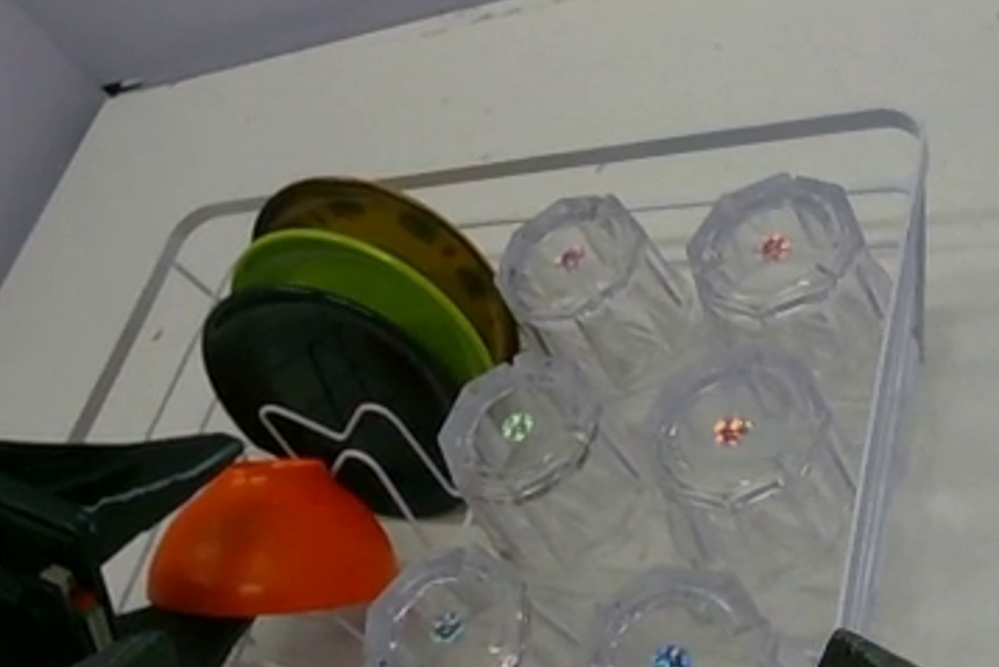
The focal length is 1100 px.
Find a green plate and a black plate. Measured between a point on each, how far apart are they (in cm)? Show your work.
Green plate: at (380, 294), depth ≈ 47.1 cm
Black plate: at (316, 389), depth ≈ 51.0 cm
Gap in the image plane ≈ 5.0 cm
Depth gap = 51.0 − 47.1 = 3.9 cm
Distance = √(gap in the image plane² + depth gap²) = √(5.0² + 3.9²) = 6.3 cm
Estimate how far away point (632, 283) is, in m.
0.433
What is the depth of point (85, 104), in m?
1.034
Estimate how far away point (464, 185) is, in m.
0.688
